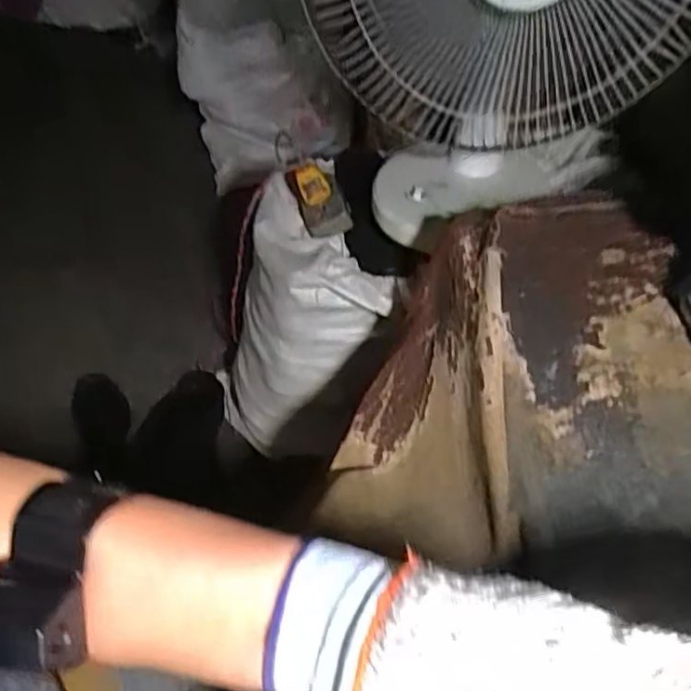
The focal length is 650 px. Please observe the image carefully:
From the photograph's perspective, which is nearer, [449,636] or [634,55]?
[449,636]

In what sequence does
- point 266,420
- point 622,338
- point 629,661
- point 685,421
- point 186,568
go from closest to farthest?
point 629,661 < point 186,568 < point 685,421 < point 622,338 < point 266,420

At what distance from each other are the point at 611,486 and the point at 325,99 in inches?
50.98

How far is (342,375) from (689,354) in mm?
474

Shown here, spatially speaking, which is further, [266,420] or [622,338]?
[266,420]

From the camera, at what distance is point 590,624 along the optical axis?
0.207m

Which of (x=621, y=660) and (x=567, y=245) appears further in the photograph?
(x=567, y=245)

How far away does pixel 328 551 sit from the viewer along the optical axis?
256mm

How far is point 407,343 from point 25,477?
470 mm

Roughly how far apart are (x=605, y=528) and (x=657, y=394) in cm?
14.0

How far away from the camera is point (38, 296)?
5.343ft

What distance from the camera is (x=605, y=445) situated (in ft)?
1.679

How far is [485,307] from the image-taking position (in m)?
0.594

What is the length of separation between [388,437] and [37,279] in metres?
1.290

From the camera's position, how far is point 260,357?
102.5 centimetres

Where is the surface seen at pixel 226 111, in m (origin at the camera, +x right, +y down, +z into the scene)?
(-0.280, -0.515, 1.631)

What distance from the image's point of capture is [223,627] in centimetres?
24.4

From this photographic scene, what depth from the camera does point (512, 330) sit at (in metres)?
0.608

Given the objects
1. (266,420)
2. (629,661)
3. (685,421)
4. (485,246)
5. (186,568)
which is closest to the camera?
(629,661)

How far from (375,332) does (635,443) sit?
0.436m

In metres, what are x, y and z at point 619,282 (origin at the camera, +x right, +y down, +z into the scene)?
(0.254, -0.050, 0.646)

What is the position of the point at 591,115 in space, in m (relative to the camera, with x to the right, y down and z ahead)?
(0.250, -0.223, 0.750)

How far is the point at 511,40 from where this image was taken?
26.66 inches
